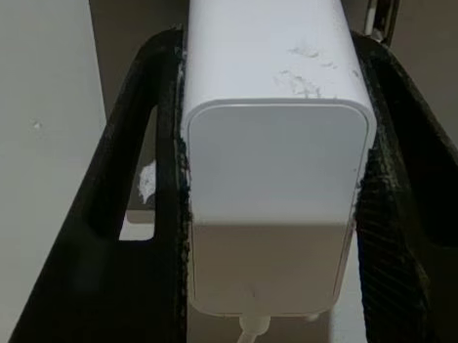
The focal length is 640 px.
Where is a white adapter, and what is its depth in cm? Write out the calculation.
Position in the image: (279, 125)
Edge pixels: (187, 146), (370, 146)
Span in the image = 370 - 187 = 183 px
True span ≈ 2.9 cm
Distance = focal length * true span / span in the image = 640 * 2.9 / 183 = 10.1 cm
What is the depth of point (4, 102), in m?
0.170
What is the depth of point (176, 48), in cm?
12.5
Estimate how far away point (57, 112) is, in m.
0.171
